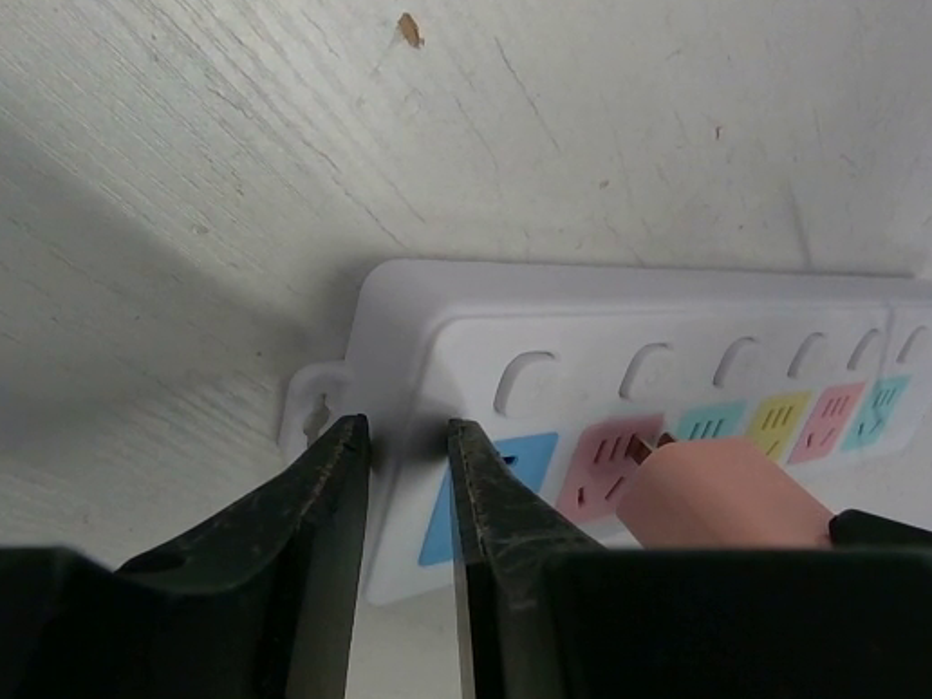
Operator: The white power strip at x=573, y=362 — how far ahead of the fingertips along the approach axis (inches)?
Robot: 0.8 in
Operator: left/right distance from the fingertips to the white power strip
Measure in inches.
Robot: right: 1.5 in
